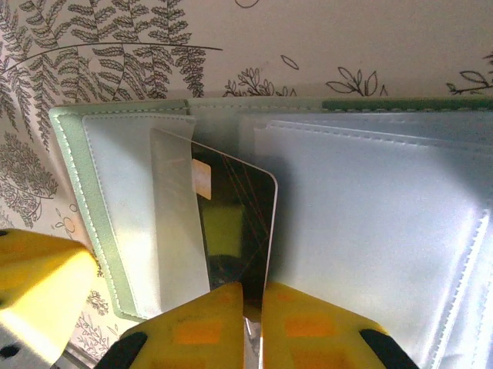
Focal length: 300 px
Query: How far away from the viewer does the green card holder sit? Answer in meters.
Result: Roughly 0.088 meters from the viewpoint.
